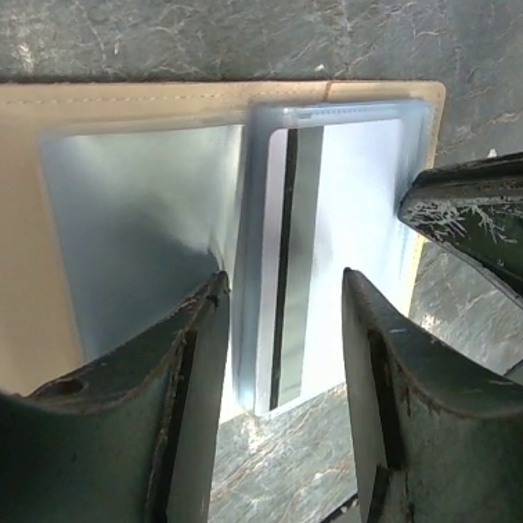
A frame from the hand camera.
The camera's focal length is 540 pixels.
Left or right of the gripper: the beige cover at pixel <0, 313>? Answer in a sentence.
Measured against the claw, the beige cover lies left.

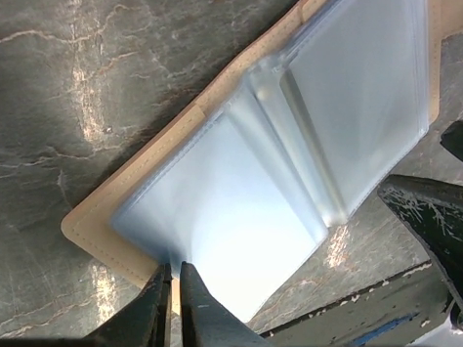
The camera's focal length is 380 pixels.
Left or right of the gripper: the beige cover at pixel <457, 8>? Answer in a sentence.
Measured against the claw, the beige cover lies right.

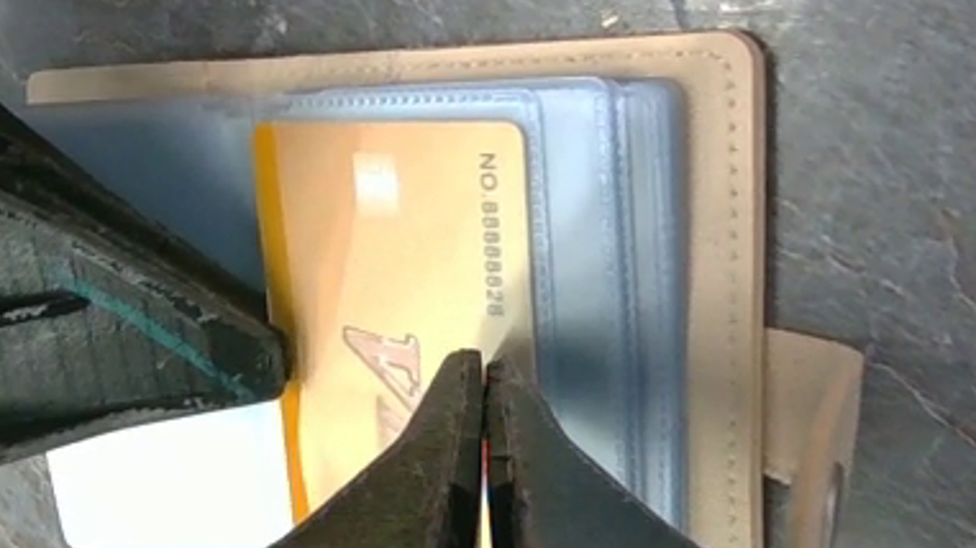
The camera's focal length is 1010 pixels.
Left or right of the gripper: the beige card holder at pixel <715, 70>? Answer in a sentence.
Measured against the claw, the beige card holder at pixel <715, 70> lies right.

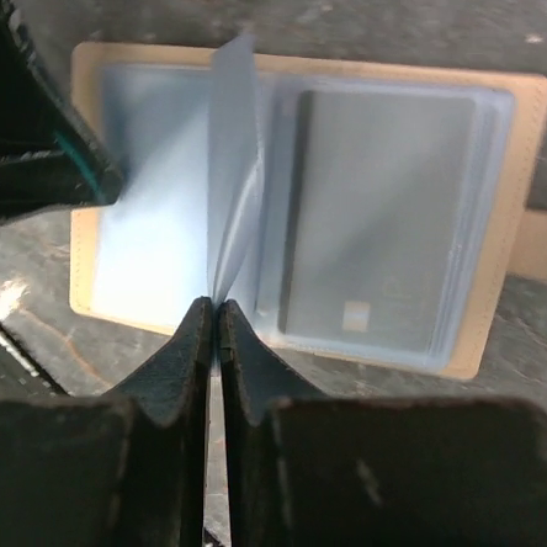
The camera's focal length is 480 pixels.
Left or right of the gripper: the beige cover at pixel <534, 91>? Answer in a sentence.
Measured against the claw, the beige cover at pixel <534, 91> lies right.

